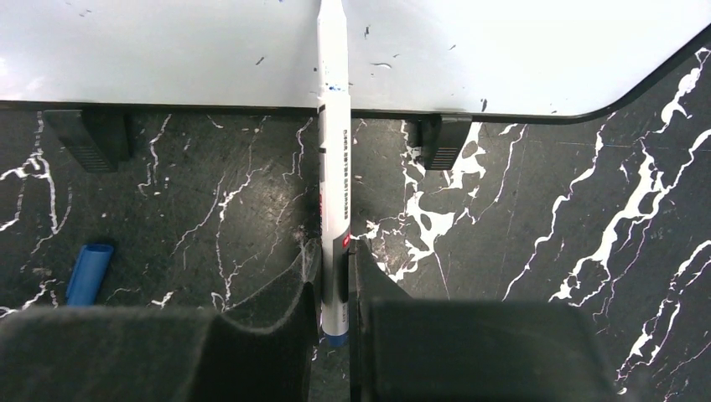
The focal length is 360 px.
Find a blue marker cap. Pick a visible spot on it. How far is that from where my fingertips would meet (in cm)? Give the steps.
Where the fingertips would meet: at (337, 247), depth: about 14.9 cm
Blue marker cap: at (95, 255), depth: about 17.5 cm
Forward = object depth - fingertip depth = 17.5 - 14.9 = 2.6 cm
Right of the fingertips: about -11.9 cm
Down from the fingertips: about 0.7 cm
Total distance = sqrt(forward^2 + right^2 + down^2) = sqrt(2.6^2 + (-11.9)^2 + 0.7^2) = 12.2 cm
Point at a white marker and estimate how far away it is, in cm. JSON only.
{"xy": [334, 98], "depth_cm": 10.4}
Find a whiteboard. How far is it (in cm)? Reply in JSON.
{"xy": [549, 58], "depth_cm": 12.1}
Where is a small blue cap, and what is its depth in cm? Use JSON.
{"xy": [336, 339], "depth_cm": 13.2}
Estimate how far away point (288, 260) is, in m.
0.192
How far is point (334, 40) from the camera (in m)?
0.099
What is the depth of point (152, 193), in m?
0.179
